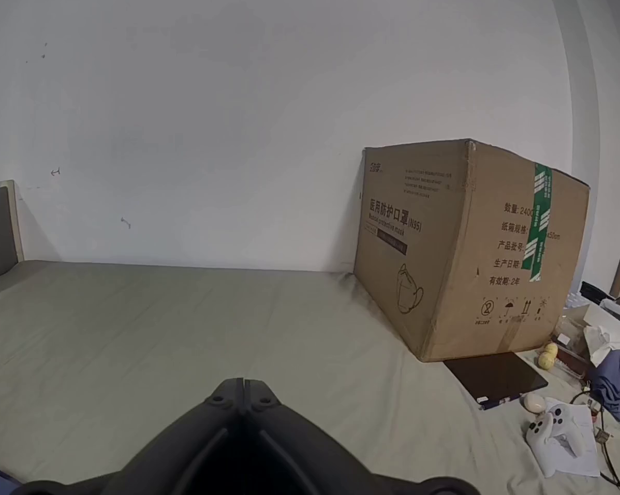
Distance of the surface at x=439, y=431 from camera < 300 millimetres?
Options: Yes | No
No
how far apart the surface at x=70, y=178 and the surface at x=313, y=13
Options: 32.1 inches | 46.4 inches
46.4 inches
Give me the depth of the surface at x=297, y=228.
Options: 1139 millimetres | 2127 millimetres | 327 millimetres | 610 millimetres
1139 millimetres
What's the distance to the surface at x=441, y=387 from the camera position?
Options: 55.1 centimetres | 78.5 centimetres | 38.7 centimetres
55.1 centimetres
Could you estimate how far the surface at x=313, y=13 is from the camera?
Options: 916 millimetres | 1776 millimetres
916 millimetres
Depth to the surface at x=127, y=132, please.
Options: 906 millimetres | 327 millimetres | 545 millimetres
906 millimetres
